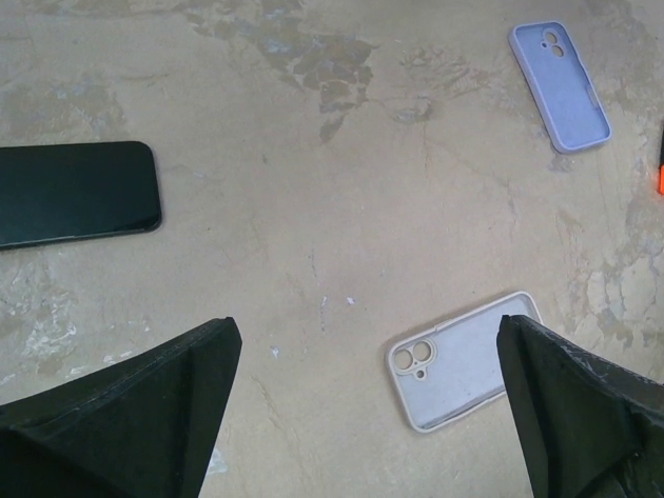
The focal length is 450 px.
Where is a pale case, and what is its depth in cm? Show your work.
Position in the image: (464, 361)
Opposite edges: (452, 318), (488, 401)
Size in pixels = √((488 − 452)² + (401 − 318)²) = 90 px
Physical size ≈ 7.8 cm
Depth = focal length × physical size / size in pixels = 450 × 7.8 / 90 = 39.0 cm
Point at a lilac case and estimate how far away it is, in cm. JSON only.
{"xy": [560, 85], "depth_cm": 49.9}
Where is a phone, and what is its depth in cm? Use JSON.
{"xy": [46, 195], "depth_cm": 31.1}
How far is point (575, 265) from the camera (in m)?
0.45
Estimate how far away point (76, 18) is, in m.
0.35
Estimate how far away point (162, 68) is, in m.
0.36
